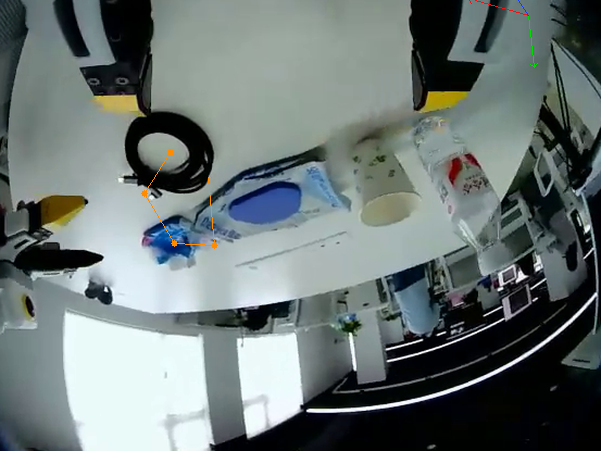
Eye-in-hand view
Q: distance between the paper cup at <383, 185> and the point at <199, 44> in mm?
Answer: 199 mm
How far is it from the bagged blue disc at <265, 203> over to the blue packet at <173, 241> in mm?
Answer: 205 mm
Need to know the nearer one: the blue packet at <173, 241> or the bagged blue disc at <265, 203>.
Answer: the bagged blue disc
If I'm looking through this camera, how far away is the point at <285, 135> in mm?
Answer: 221 mm
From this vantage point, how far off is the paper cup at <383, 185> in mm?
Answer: 202 mm
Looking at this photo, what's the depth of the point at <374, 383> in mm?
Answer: 4454 mm
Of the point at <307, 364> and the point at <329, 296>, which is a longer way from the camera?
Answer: the point at <307, 364>
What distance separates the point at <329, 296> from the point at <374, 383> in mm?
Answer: 4502 mm
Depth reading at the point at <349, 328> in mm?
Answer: 3323 mm
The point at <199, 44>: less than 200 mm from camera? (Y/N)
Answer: Y
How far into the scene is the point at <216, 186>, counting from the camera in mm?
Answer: 278 mm
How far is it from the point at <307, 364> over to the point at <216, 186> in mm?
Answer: 5009 mm
